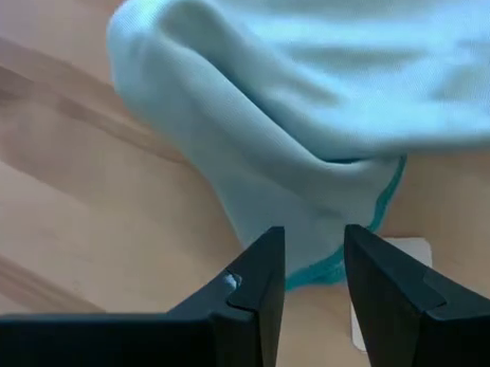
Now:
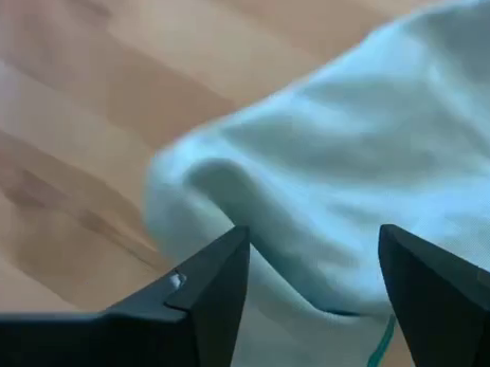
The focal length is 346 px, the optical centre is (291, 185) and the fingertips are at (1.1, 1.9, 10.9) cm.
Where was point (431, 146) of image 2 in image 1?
out of view
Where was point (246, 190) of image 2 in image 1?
[221, 34]
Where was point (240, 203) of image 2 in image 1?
[219, 50]
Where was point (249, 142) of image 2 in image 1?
out of view
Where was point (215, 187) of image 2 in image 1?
[191, 33]
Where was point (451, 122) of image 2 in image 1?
out of view
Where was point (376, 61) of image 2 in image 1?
out of view
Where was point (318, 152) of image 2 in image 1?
out of view
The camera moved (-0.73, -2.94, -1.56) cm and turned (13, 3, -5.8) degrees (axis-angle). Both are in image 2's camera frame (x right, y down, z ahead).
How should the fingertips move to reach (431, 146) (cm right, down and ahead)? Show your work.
Match in image 1: out of view, so can't triangulate
Depth by eye ≈ 15.4 cm
Right of the camera = (x - centre x) × depth / focal length = (431 - 291) × 15.4 / 346 = 6.2 cm
Down from the camera = (y - centre y) × depth / focal length = (146 - 185) × 15.4 / 346 = -1.7 cm
From the fingertips = (right, down, depth) - fingertips = (6.2, -1.7, 15.4) - (1.1, 1.9, 10.9) = (5.1, -3.6, 4.5) cm
Between the fingers? no
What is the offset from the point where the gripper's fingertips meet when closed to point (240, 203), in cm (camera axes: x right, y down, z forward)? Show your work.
Match in image 1: (219, 50)
Lens distortion: small
With the camera's turn undone = (219, 50) rotated by (-13, -3, 5.8) degrees = (214, 126)
Shift in y = 126 - 203 = -77 px
Pixels from centre = 126 - 185 = -59 px
Depth = (focal length × move down - pixels from centre × move ahead) / shift = (346 × (-2.94) - (-59) × (-1.56)) / (-77) = (-1017.24 - 92.04) / (-77) = -1109.28 / (-77) = 14.4 cm
Right of the camera = (x - centre x) × depth / focal length = (240 - 291) × 14.4 / 346 = -2.1 cm
Down from the camera = (y - centre y) × depth / focal length = (203 - 185) × 14.4 / 346 = 0.7 cm
From the fingertips = (right, down, depth) - fingertips = (-2.1, 0.7, 14.4) - (1.1, 1.9, 10.9) = (-3.2, -1.2, 3.5) cm
Between the fingers? no
